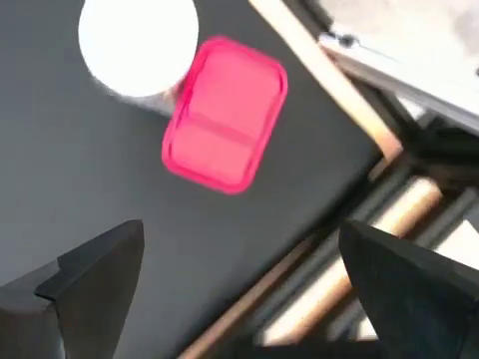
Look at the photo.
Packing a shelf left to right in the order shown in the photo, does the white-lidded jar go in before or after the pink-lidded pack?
before
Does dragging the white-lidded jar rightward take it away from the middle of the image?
no
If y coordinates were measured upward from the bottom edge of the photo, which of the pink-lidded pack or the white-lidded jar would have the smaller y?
the pink-lidded pack
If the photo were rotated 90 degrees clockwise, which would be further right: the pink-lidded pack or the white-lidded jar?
the white-lidded jar
